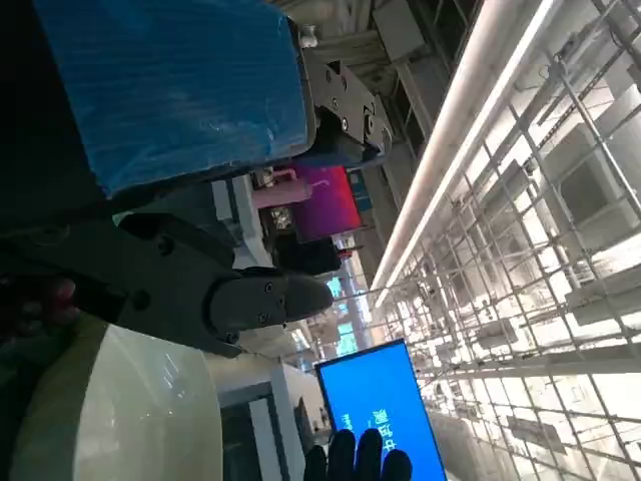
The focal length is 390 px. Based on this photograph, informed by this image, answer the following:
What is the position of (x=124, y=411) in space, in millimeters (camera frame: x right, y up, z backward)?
(-168, -146, -337)

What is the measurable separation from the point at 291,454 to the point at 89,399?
1115 mm

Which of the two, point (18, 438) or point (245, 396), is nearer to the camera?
point (18, 438)

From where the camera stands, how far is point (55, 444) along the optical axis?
0.20m

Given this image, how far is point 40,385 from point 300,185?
152.6cm

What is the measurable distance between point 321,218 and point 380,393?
3.133 feet

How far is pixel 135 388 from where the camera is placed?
36.6 cm

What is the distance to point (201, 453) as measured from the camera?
1.301 ft

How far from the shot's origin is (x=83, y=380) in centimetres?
22.0

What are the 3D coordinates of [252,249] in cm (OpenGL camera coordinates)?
(-27.0, -2.5, -160.1)

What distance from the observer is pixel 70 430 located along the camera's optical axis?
0.656 ft

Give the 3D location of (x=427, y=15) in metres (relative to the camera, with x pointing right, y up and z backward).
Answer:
(1.230, 2.591, -4.438)

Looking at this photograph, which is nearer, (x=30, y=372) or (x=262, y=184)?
(x=30, y=372)

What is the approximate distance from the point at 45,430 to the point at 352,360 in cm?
132.0

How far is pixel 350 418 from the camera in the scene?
1387mm

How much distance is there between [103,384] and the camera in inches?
12.42

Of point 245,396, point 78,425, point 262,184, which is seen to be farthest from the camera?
point 262,184

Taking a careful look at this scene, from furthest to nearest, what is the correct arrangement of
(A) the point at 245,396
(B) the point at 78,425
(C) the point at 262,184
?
1. (C) the point at 262,184
2. (A) the point at 245,396
3. (B) the point at 78,425

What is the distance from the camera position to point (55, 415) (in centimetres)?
20.9

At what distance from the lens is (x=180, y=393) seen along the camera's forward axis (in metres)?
0.41

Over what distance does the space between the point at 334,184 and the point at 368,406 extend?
3.550 feet

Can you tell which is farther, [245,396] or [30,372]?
[245,396]

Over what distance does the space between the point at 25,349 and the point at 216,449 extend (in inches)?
9.23
